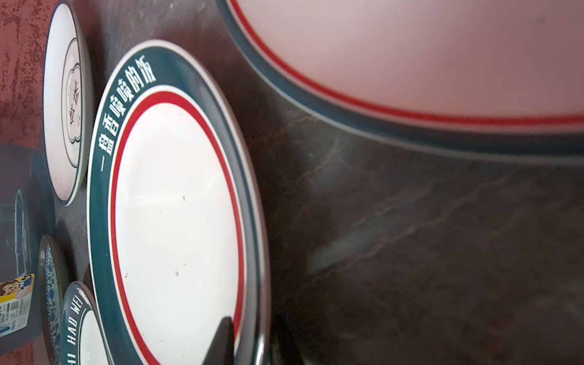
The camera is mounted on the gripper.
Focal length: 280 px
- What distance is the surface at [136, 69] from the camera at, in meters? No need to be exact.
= 0.13
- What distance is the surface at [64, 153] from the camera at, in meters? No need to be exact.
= 0.27
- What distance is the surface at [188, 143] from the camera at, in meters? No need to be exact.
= 0.12
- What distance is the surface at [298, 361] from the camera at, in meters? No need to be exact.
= 0.08
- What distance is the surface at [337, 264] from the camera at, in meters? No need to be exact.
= 0.09
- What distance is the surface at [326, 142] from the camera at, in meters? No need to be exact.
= 0.09
